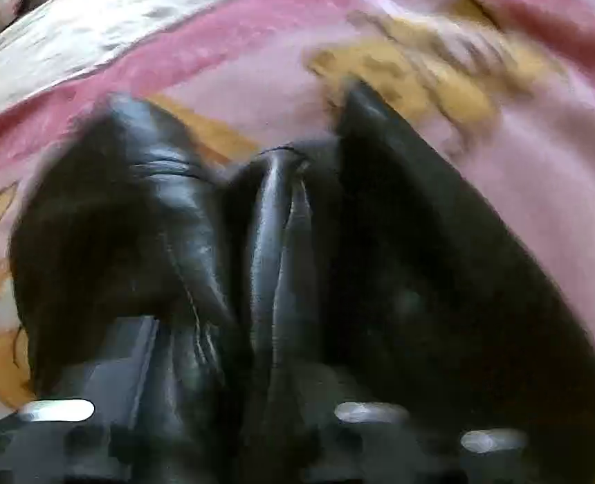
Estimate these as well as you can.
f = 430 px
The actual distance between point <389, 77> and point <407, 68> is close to 18 millimeters.
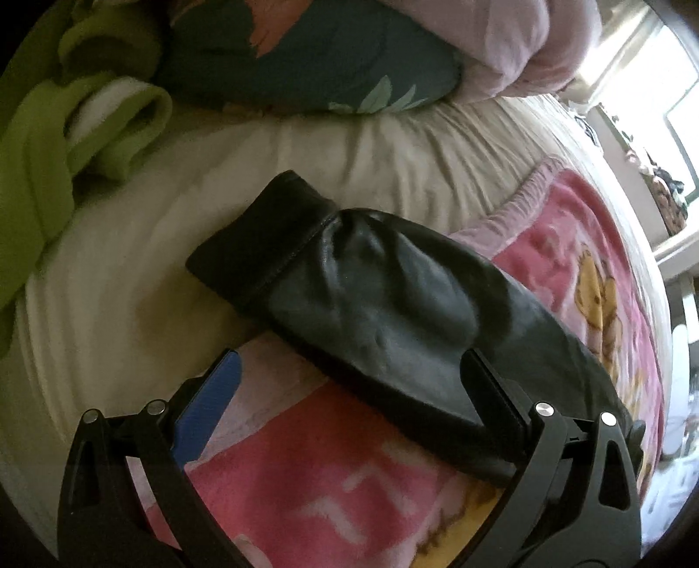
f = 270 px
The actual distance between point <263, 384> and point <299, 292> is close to 54 millimeters.
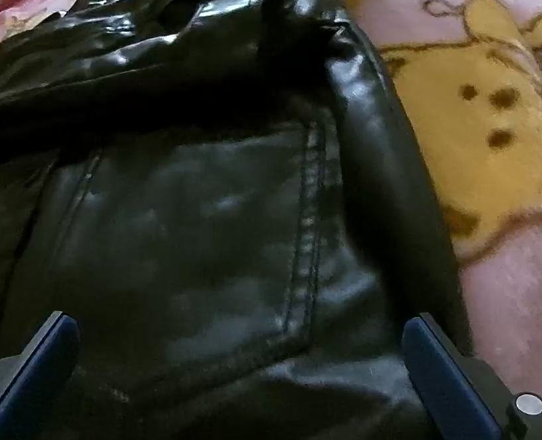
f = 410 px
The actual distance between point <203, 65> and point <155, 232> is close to 97 millimeters.
